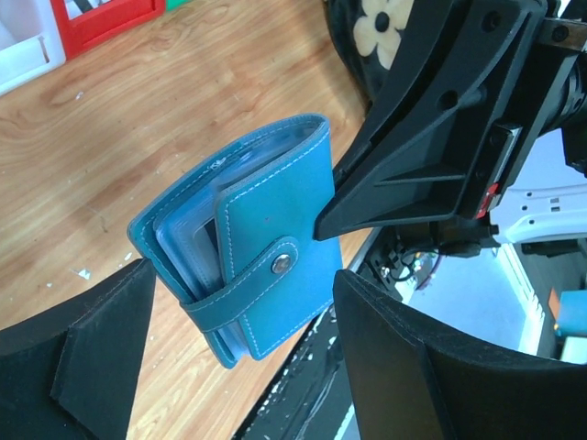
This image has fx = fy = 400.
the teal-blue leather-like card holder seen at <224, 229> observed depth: 5 in
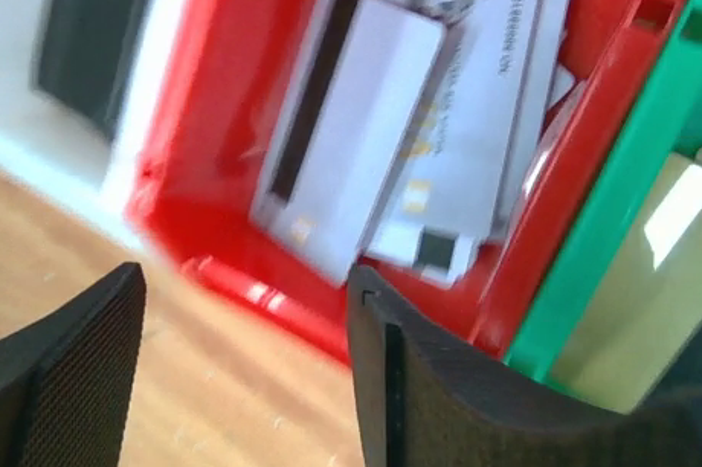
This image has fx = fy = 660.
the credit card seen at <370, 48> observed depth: 9 in
